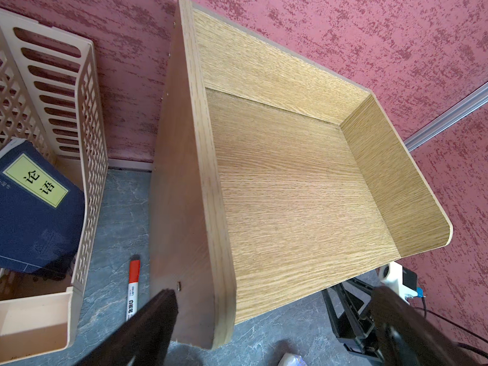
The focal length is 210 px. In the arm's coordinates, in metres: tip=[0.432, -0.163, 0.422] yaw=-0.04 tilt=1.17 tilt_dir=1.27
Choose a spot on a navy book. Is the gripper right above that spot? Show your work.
Navy book: at (31, 206)
Spot straight below the gripper: (215, 315)
Gap right in the picture ≈ -0.221 m
Gap up in the picture ≈ 0.129 m
Picture right, in the arm's axes = (cos(yaw), sin(yaw)) = (cos(-0.04), sin(-0.04)) = (0.999, -0.040)
Picture up, in the arm's axes = (-sin(yaw), cos(yaw)) = (0.040, 0.999)
Move = gap right × picture right + gap up × picture up = -0.221 × (0.999, -0.040) + 0.129 × (0.040, 0.999) = (-0.216, 0.138) m
Target = tip + move = (0.432, -0.163) + (-0.216, 0.138) = (0.216, -0.025) m
Length of the move = √((-0.216)² + 0.138²) = 0.256 m
Lined up (within 0.02 m)? 0.256 ≥ 0.02, so no
